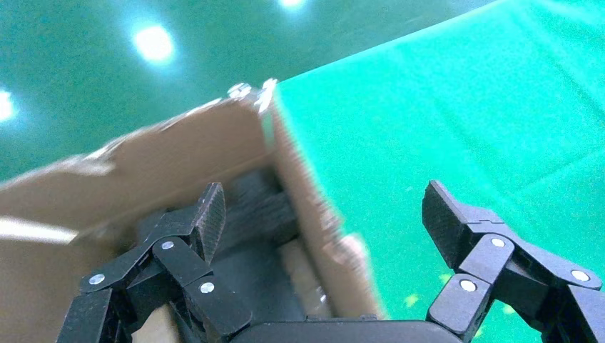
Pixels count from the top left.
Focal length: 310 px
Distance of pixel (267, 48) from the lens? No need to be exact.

54 centimetres.

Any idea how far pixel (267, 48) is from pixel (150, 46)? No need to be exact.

21 centimetres.

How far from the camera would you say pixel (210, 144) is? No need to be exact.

31 centimetres.

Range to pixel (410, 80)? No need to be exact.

53 centimetres.

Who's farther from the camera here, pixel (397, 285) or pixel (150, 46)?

Pixel (150, 46).

